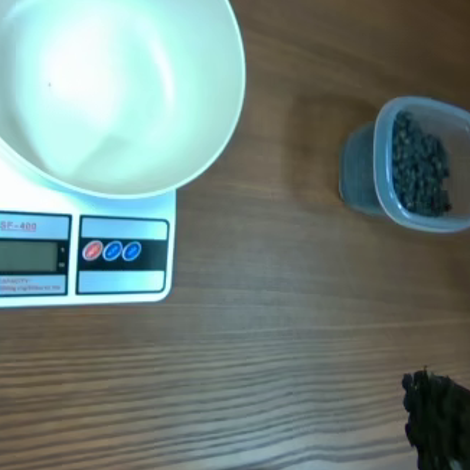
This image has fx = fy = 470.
Question: is it lined up with the white bowl @ [95, 55] within 4cm or not
Answer: no

Question: How far across, left or right, is the white scale @ [51, 245] from the jaws?
Answer: Close to 10.0cm to the left.

Question: Current distance from fingertips to the display @ [3, 257]?
Answer: The display @ [3, 257] is 23.9cm away.

Question: what is distance of the white bowl @ [95, 55] to the camera
Answer: It's 31.1cm away.

Question: Teleop check — nudging the hand 26cm forward, would it still be short of the white scale @ [51, 245]?
Answer: no

